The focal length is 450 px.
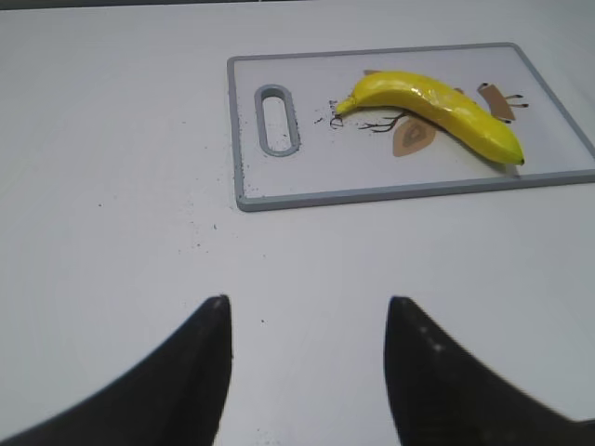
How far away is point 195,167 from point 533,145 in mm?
344

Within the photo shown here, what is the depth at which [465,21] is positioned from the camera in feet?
2.015

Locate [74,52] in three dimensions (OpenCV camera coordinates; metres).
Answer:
(-0.281, -0.196, 0.577)

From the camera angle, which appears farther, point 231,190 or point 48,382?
point 231,190

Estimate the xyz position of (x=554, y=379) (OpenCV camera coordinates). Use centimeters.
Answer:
(18.2, 12.2, 32.8)

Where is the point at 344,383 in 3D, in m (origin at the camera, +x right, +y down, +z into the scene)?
(0.032, 0.125, 0.327)

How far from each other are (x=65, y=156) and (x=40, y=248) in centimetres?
11.1

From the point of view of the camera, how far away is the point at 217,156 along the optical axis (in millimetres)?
465

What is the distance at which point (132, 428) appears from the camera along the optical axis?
6.3cm

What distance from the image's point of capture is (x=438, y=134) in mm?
480

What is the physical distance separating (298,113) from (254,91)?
65 millimetres

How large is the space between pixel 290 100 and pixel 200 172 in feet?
0.447

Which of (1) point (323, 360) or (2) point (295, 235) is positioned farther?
(2) point (295, 235)

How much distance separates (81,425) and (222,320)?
0.043 metres

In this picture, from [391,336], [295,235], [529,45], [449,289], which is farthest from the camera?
[529,45]

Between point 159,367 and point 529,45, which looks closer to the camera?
point 159,367

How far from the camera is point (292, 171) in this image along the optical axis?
0.448 meters

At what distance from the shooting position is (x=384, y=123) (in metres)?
0.490

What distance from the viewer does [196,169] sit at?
45.4 cm

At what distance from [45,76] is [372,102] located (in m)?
0.387

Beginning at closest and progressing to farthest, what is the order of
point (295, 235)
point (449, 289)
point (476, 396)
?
1. point (476, 396)
2. point (449, 289)
3. point (295, 235)

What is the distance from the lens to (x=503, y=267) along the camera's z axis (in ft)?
1.263

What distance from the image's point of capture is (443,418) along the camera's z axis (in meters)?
0.079
